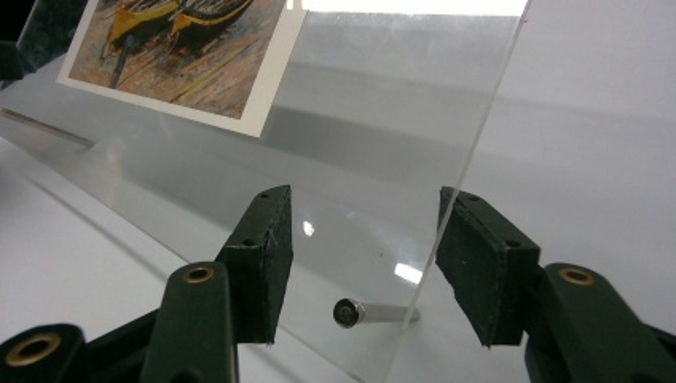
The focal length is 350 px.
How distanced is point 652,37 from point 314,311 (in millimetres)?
281

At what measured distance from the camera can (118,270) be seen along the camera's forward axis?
20.5 centimetres

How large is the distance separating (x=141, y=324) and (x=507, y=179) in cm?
17.9

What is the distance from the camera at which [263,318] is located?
79 mm

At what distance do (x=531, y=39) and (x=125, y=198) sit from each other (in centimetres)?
31.9

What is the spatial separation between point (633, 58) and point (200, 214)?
11.67 inches

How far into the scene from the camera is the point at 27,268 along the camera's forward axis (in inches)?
8.69

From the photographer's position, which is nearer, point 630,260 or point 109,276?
point 630,260

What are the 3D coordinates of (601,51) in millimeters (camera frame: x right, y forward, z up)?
(179, 232, 94)

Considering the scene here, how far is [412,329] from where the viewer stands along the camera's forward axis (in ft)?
0.488

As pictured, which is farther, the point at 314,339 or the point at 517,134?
the point at 517,134

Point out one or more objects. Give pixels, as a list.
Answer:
- standoff [348, 313]

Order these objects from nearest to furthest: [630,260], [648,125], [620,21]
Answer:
[630,260]
[648,125]
[620,21]

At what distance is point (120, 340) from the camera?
0.208ft

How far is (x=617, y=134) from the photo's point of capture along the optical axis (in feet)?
0.616

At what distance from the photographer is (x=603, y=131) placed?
191 mm

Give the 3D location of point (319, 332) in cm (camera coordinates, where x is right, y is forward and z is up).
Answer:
(-0.8, 15.9, -6.5)

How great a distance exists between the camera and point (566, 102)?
0.210 m
